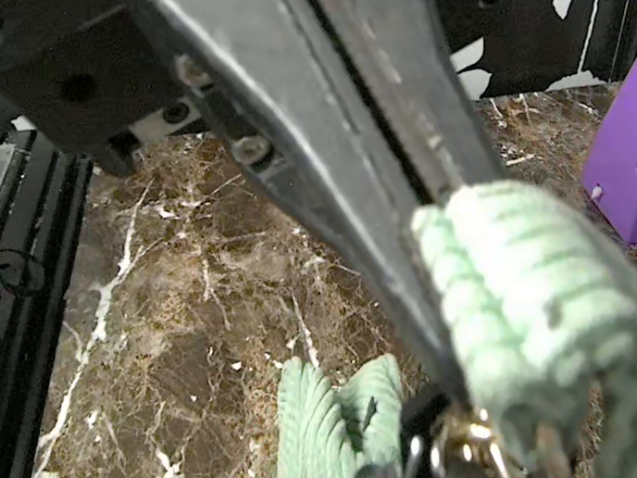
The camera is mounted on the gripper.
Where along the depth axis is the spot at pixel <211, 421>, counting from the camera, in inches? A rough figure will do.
19 in
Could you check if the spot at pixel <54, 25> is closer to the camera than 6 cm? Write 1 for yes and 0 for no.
0
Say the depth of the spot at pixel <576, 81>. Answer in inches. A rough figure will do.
32 in
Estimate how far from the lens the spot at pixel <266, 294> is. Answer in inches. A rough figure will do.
22 in
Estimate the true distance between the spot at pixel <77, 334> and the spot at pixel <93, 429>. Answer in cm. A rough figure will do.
9 cm
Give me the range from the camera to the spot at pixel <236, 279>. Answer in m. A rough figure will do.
0.57 m
